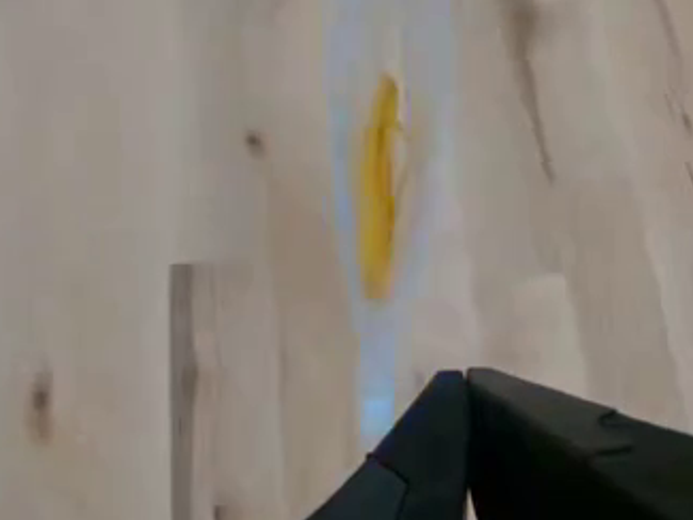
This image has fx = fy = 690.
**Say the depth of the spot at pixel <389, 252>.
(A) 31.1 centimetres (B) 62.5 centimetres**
(A) 31.1 centimetres

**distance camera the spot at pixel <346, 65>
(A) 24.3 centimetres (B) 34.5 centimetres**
(B) 34.5 centimetres

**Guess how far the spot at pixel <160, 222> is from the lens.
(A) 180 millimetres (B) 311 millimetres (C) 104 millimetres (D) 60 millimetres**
(B) 311 millimetres

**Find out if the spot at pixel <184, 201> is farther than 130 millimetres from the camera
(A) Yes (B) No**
(A) Yes

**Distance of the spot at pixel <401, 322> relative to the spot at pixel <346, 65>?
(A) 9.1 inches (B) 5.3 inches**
(B) 5.3 inches

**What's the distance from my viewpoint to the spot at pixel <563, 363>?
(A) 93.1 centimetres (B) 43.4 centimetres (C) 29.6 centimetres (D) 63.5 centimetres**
(C) 29.6 centimetres

